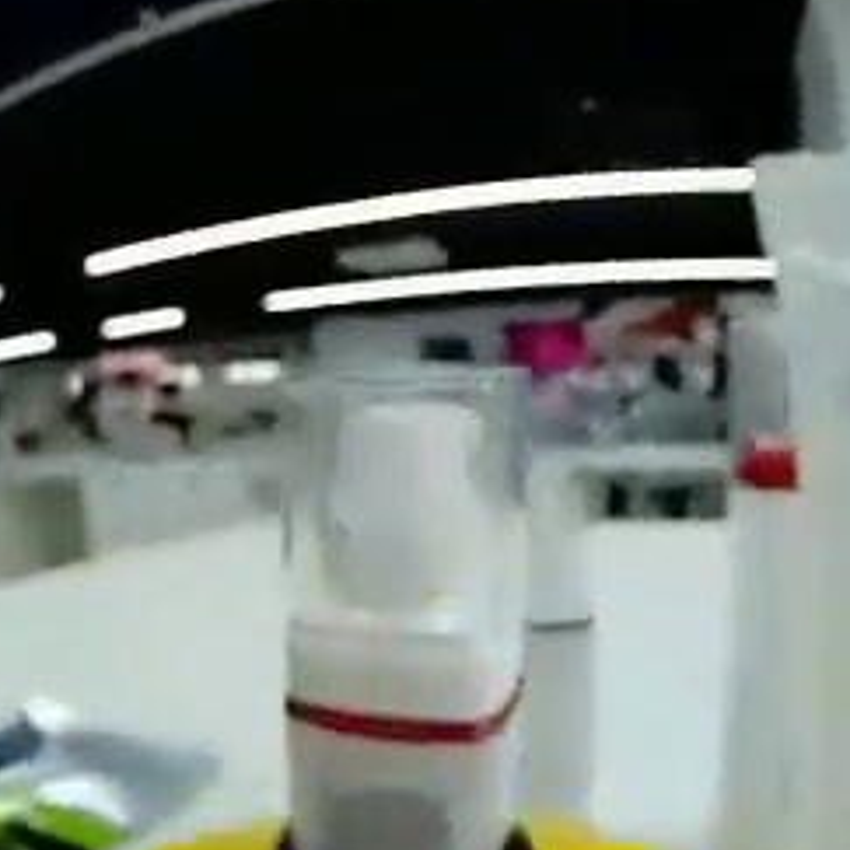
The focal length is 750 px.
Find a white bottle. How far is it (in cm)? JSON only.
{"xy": [400, 515], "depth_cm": 8.2}
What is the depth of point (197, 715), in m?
0.356
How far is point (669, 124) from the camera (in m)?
3.670
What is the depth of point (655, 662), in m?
0.409
